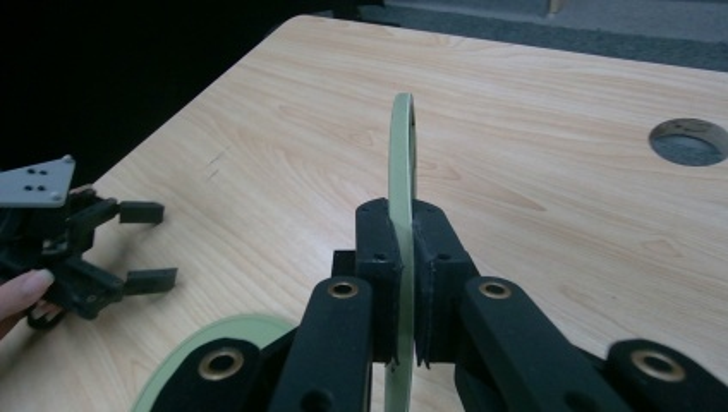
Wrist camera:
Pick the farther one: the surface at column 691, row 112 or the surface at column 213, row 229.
surface at column 213, row 229

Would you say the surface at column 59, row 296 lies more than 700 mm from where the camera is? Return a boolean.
False

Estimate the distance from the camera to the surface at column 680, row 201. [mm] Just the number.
253

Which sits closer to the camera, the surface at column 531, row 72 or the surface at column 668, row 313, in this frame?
surface at column 668, row 313

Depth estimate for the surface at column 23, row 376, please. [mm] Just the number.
332

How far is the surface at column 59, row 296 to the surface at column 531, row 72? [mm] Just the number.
455

